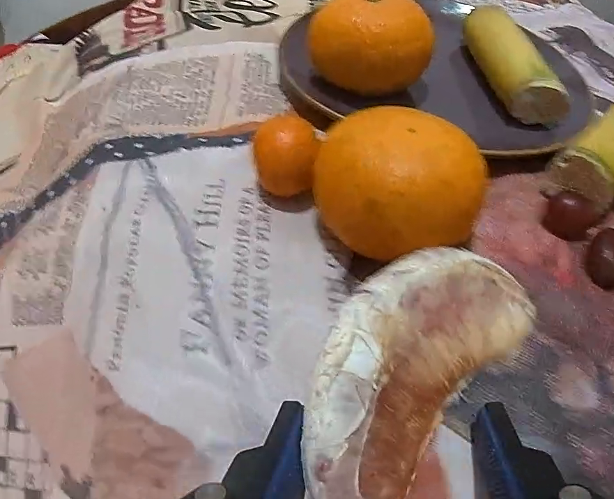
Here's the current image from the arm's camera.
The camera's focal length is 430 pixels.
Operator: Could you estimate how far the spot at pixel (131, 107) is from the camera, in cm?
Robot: 22.2cm
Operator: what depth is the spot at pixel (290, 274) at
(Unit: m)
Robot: 0.149m
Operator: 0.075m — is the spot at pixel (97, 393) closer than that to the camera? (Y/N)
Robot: N
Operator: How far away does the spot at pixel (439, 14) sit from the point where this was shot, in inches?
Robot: 10.8in
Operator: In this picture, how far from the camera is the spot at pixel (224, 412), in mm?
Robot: 118mm
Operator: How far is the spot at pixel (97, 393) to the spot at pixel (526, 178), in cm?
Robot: 19.9cm
